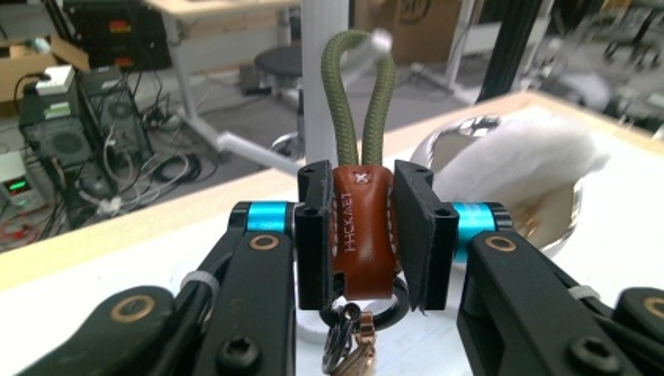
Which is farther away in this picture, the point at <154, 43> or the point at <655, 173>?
point at <154, 43>
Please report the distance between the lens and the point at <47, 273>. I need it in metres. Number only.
0.296
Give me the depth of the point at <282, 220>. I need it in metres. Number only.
0.089
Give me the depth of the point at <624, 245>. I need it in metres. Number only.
0.340
